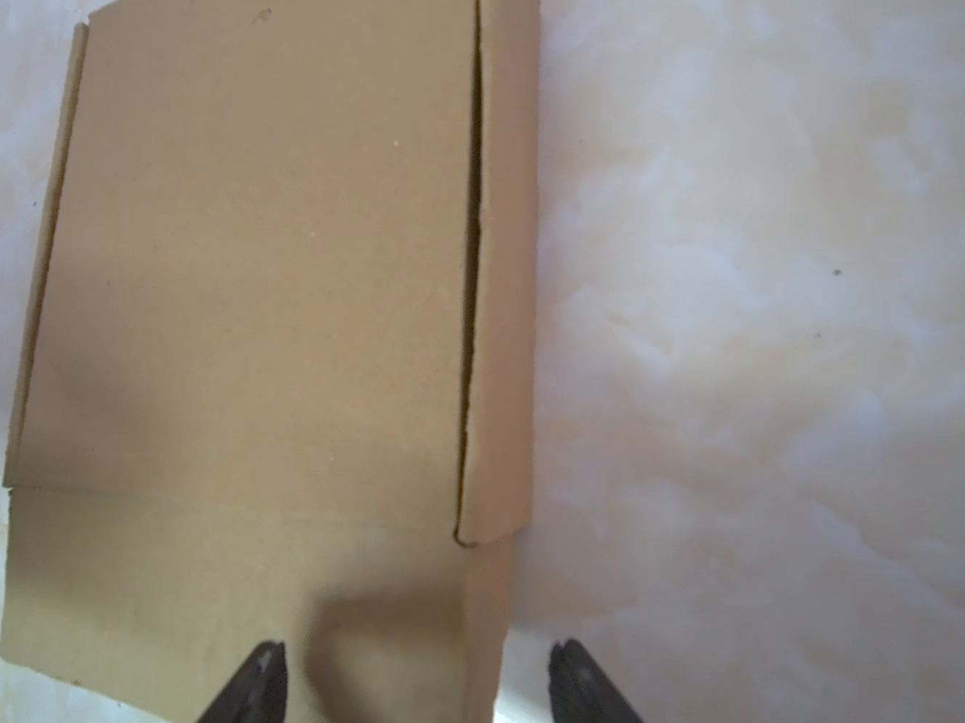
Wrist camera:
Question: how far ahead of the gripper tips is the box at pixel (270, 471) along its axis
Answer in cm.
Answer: 2.9

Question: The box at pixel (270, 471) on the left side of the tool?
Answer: yes

